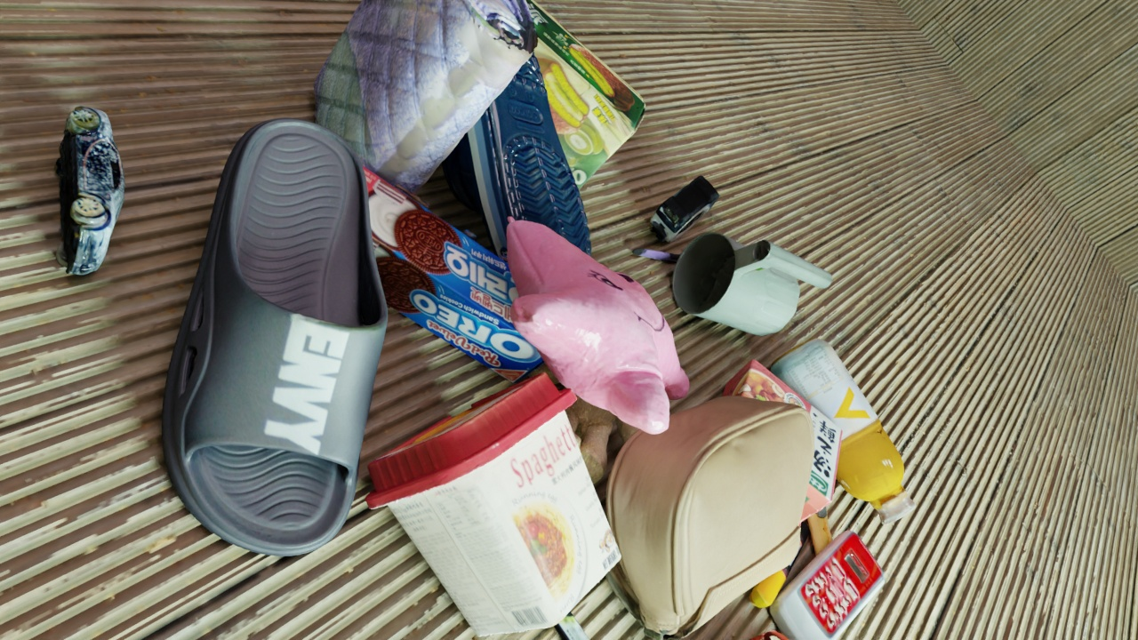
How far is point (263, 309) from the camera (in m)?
0.418
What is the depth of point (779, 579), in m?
0.684
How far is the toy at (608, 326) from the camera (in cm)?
54.5
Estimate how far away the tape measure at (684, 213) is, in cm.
84.8
